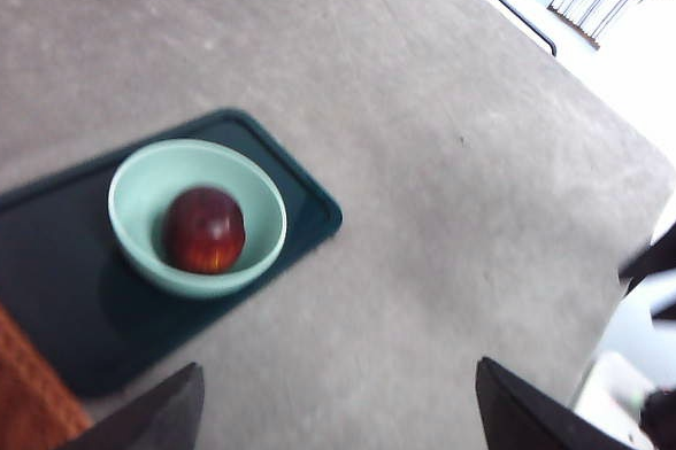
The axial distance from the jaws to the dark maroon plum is 23.7 cm.
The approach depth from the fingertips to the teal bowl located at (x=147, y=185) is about 27.9 cm.
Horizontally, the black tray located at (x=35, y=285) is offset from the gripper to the left.
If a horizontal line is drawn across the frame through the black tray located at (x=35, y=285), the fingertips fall below it.
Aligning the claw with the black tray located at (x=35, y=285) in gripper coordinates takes 20.5 cm to the left and 7.3 cm down.
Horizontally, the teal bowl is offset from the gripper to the left.
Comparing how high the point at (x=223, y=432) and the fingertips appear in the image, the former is lower.
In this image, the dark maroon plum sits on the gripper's left.
